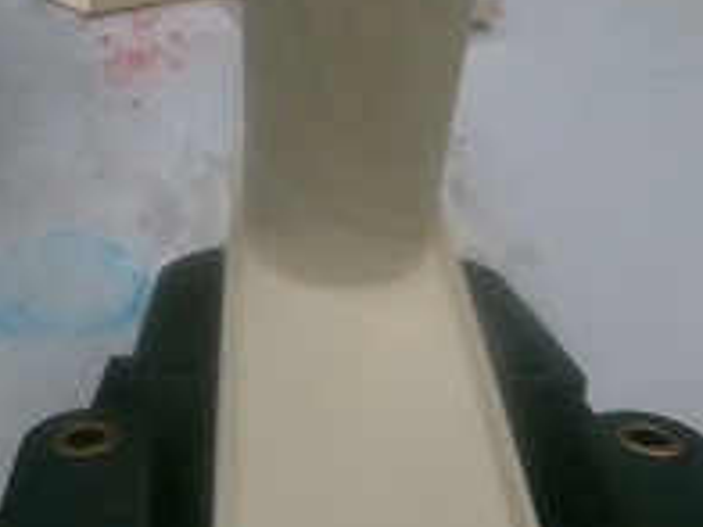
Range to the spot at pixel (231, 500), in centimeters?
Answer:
7.0 centimeters
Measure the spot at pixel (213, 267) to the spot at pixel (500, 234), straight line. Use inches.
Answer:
7.0 inches
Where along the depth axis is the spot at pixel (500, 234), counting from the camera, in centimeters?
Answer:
27.0 centimeters
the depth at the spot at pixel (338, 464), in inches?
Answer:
2.9 inches
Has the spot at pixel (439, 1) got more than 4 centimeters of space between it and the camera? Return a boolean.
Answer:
true
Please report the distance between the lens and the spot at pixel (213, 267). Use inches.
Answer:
4.2 inches
